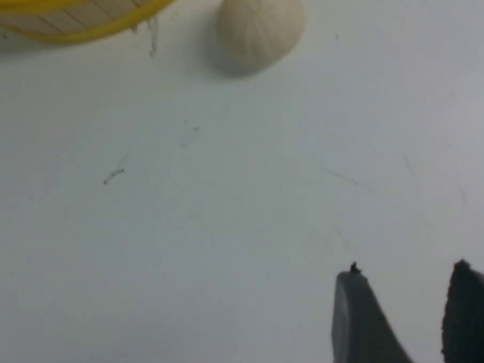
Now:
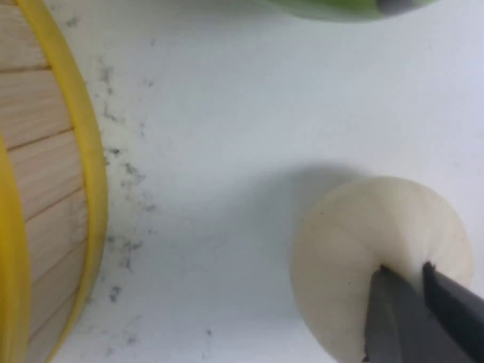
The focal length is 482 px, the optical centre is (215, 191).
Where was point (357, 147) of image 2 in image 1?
out of view
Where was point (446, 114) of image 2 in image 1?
out of view
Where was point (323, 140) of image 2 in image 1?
out of view
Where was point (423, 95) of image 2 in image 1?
out of view
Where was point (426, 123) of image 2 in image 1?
out of view
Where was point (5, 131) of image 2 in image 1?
out of view
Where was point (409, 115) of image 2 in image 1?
out of view
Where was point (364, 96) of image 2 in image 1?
out of view
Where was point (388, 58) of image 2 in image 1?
out of view
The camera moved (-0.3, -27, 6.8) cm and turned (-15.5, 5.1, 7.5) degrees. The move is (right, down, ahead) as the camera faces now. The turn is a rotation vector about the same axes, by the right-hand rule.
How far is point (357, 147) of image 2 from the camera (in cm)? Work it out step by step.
In image 1: out of view, so can't triangulate
Depth by eye ≈ 14.7 cm
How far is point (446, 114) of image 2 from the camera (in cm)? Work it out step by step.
In image 1: out of view, so can't triangulate
Depth by eye ≈ 14.0 cm
